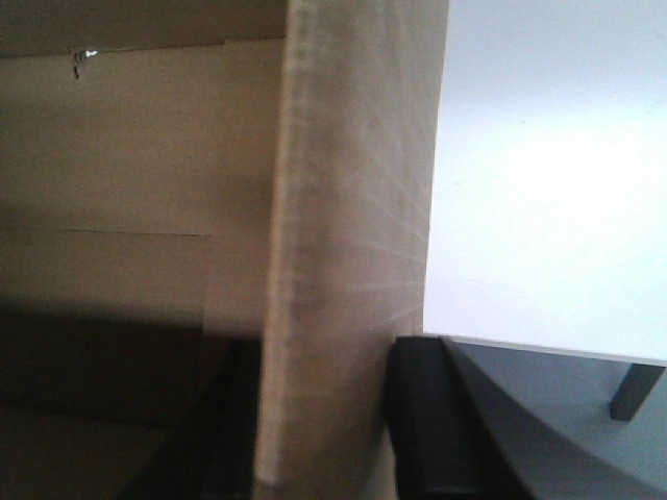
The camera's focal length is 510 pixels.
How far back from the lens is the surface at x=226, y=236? Approx. 34.5 centimetres
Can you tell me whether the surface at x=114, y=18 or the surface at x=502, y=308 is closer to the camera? The surface at x=114, y=18
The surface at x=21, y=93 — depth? Approx. 39.1 centimetres
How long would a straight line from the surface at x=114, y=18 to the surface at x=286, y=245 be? Approx. 31.8 centimetres
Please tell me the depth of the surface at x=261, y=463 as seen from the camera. Approx. 6.2 centimetres
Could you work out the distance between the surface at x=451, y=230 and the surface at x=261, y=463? Approx. 47.0 centimetres
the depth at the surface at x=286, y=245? Approx. 6.1 centimetres
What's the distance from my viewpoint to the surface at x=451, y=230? Approx. 51.4 centimetres
